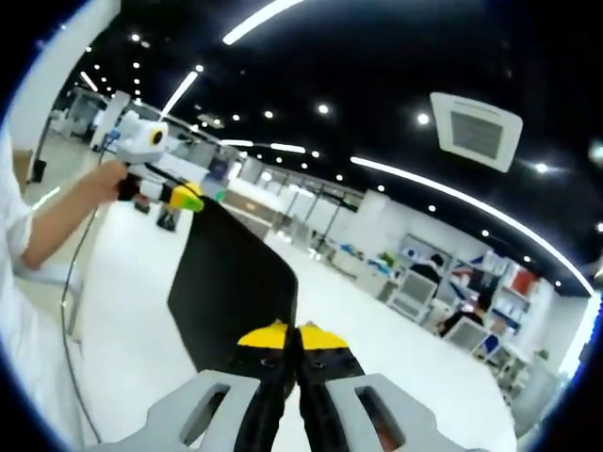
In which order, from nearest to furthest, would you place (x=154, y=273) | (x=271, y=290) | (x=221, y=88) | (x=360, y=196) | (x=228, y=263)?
1. (x=271, y=290)
2. (x=228, y=263)
3. (x=154, y=273)
4. (x=221, y=88)
5. (x=360, y=196)

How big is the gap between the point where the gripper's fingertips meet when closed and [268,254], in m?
0.05

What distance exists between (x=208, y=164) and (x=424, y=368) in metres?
7.13

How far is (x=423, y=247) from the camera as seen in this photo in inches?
174.23

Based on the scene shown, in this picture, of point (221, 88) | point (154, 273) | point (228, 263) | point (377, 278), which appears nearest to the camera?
point (228, 263)

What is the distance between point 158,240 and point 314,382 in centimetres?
58.8

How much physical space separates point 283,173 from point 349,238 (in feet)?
9.19

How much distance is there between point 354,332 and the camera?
1.724ft

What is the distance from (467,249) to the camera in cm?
364.7

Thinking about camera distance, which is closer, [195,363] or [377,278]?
[195,363]

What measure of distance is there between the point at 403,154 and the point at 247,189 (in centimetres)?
337.2

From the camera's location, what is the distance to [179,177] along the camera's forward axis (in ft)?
0.87

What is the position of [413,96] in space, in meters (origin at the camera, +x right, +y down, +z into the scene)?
(1.370, -1.617, 1.645)

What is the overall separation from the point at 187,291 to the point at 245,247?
145mm

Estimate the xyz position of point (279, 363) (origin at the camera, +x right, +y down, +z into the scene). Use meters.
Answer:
(-0.007, 0.054, 0.071)

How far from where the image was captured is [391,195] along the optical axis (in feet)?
16.88

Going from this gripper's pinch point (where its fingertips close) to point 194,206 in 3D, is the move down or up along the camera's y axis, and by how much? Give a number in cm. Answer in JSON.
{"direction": "up", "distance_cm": 9.1}

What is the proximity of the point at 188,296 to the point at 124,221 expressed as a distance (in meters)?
0.46

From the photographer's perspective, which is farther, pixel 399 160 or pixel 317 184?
pixel 317 184

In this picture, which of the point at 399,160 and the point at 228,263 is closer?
the point at 228,263

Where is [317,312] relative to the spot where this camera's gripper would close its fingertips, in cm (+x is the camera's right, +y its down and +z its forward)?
(5.2, 18.3, 44.2)

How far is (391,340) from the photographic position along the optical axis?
0.56m

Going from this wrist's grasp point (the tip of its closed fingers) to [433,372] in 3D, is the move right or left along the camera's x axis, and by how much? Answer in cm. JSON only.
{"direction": "right", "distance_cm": 41.9}

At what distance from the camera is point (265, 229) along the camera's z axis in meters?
0.82

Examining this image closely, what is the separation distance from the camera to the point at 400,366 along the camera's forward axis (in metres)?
0.40

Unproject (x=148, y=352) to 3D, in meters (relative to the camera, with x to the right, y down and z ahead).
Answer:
(-0.198, 0.159, 0.174)

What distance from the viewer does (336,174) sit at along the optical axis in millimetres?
5622
